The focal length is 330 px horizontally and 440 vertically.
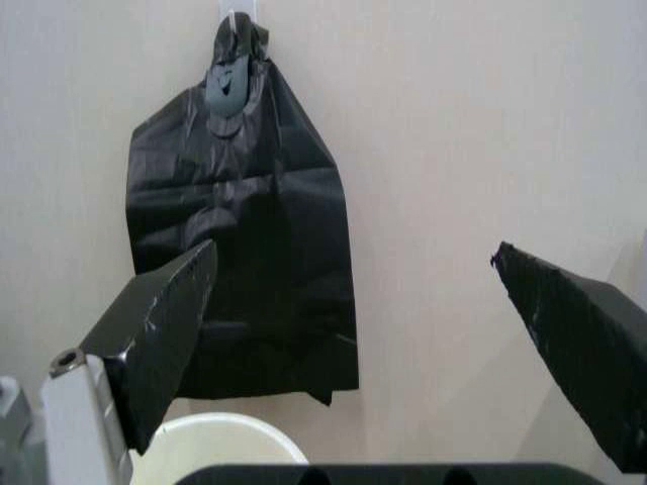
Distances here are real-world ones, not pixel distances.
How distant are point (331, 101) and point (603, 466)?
2.155 ft

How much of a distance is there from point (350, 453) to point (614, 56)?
0.624 meters

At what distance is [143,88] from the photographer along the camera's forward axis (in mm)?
487

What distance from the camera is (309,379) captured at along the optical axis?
1.624 ft

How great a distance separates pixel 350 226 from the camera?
0.521 metres

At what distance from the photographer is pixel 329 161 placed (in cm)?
43.6

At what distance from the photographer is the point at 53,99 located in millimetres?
492

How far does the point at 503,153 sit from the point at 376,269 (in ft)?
0.764

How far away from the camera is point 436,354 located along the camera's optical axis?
0.558 meters

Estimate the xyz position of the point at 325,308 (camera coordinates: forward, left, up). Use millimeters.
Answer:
(462, -8, -68)

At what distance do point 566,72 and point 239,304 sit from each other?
1.749 ft

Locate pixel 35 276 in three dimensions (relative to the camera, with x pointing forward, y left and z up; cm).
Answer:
(55.0, 48.1, -4.2)

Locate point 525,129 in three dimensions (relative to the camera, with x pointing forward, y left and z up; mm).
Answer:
(483, -306, 127)

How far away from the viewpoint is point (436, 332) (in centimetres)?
55.0

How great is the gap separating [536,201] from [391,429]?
0.375 meters

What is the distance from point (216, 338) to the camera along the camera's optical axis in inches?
18.94

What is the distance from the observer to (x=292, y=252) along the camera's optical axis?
448 millimetres

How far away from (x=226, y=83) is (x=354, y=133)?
0.189 meters
